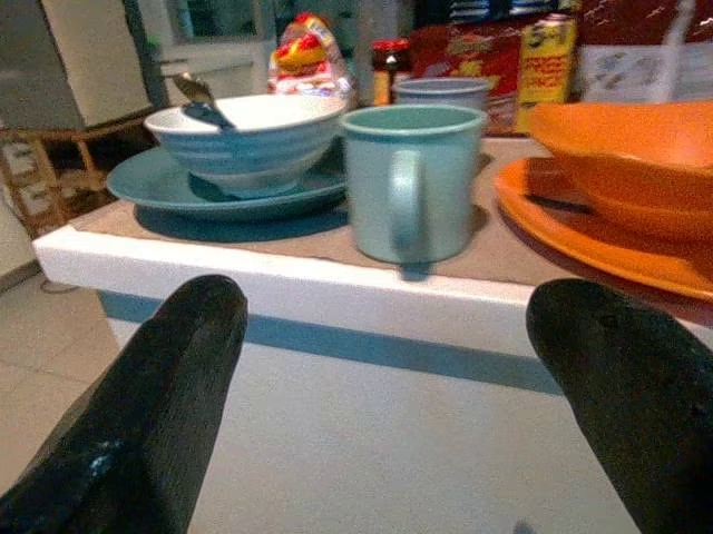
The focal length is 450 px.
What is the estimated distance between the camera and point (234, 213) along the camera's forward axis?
0.289 m

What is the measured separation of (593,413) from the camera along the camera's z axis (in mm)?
82

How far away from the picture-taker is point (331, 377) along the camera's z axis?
0.308 metres

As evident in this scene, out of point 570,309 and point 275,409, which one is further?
point 275,409

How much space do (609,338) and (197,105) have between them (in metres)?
0.247

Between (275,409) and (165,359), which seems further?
(275,409)

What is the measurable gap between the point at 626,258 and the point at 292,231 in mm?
199

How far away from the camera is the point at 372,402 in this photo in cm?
30.6

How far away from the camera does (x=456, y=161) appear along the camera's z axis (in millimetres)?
232

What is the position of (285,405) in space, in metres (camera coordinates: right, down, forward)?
(-0.053, 0.108, 0.340)

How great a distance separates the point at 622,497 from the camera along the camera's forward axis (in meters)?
0.076

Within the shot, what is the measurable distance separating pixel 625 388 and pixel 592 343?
0.010m

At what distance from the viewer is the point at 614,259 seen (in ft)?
0.750

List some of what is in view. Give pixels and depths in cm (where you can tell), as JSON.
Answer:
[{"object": "blue plate", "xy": [167, 185], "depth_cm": 37.2}, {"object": "orange bowl", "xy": [636, 139]}, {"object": "green mug", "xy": [413, 178], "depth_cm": 21.2}, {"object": "white bowl", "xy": [251, 132], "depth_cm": 29.3}]

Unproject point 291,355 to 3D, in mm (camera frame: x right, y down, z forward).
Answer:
(-45, 64, 311)

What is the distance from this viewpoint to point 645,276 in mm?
200

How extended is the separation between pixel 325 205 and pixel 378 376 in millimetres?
132
